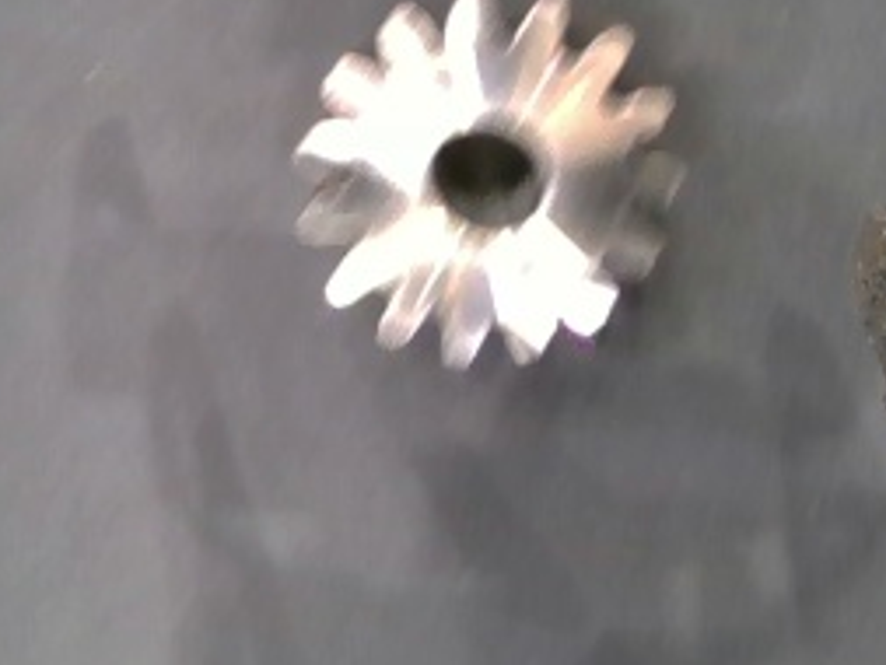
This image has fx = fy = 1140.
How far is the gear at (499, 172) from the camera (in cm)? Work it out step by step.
Actual size ≈ 5.2 cm
Endpoints: (317, 182), (678, 164)
Size in the image = √((678 - 317)² + (182 - 164)²) = 361 px
Distance from the camera = focal length × actual size / size in the image = 1140 × 5.2 / 361 = 16.4 cm
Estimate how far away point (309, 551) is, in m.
0.205
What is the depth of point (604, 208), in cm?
14.9
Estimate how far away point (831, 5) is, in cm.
16.8
